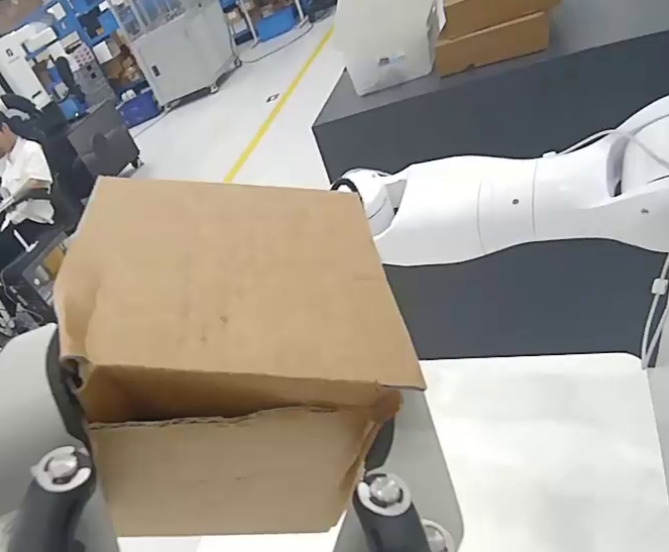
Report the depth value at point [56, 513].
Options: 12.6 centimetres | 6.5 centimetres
6.5 centimetres
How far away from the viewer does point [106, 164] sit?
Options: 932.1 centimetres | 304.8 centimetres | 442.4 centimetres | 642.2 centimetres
442.4 centimetres
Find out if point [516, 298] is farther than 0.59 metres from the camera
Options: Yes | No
Yes
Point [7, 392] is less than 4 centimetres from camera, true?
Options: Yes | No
No
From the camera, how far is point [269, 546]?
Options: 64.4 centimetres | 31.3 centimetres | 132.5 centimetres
64.4 centimetres
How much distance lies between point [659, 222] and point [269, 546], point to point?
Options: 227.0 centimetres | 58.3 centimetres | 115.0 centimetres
58.3 centimetres
